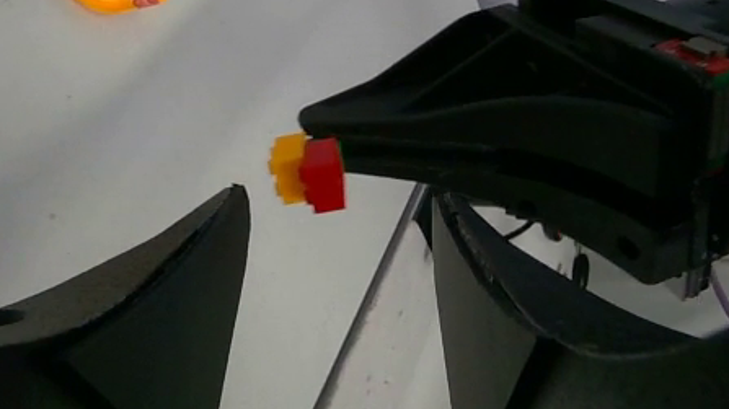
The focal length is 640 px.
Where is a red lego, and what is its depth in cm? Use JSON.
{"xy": [323, 163], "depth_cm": 18.2}
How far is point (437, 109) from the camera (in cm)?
19.5
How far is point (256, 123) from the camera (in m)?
0.474
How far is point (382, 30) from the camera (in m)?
0.639
